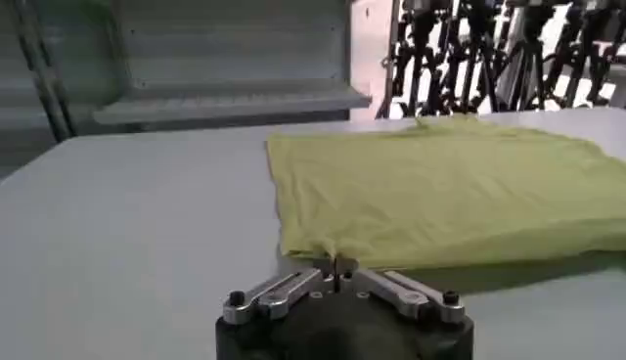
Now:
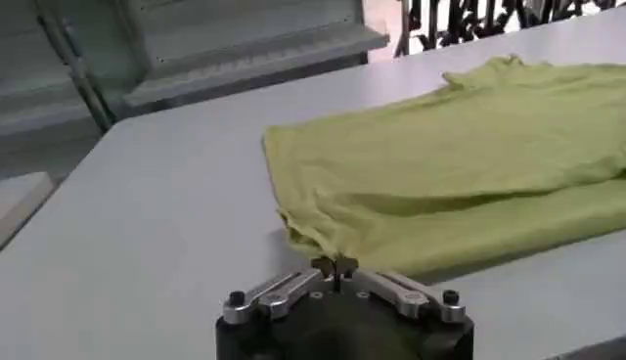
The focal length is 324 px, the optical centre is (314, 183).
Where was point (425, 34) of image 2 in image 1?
[406, 102]
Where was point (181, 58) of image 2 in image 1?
[164, 85]
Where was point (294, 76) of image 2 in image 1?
[276, 121]
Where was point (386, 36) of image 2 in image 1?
[369, 98]
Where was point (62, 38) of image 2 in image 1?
[35, 43]
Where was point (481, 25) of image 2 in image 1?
[457, 103]
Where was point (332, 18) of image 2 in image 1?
[320, 73]
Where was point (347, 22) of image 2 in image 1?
[334, 80]
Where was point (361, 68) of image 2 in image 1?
[344, 122]
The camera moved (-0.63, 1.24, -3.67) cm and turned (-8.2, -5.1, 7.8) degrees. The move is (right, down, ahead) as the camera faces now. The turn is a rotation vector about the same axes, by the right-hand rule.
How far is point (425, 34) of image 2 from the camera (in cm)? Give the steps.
Match in image 1: (406, 102)
Lens distortion: small
With the camera's turn undone = (406, 102) rotated by (8.2, 5.1, -7.8) degrees = (427, 32)
Disparity in x = 427 - 425 = 2 px, too small to triangulate
Depth by eye ~ 129.6 cm
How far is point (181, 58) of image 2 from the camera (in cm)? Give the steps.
Match in image 1: (164, 85)
Lens distortion: small
With the camera's turn undone = (164, 85) rotated by (8.2, 5.1, -7.8) degrees = (176, 57)
Disparity in x = 176 - 181 = -5 px, too small to triangulate
Depth by eye ~ 133.4 cm
